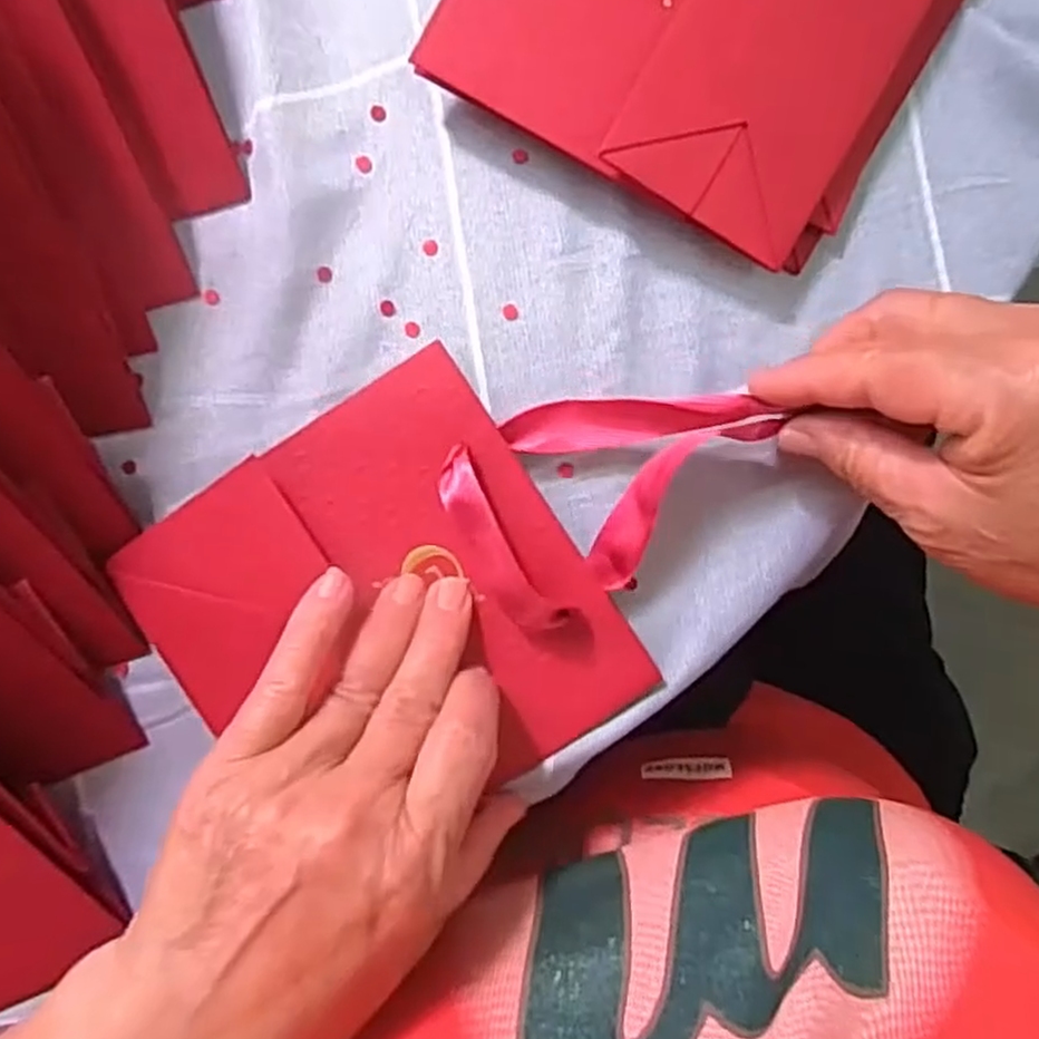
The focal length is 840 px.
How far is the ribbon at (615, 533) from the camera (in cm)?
27.8
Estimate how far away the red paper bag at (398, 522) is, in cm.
28.2
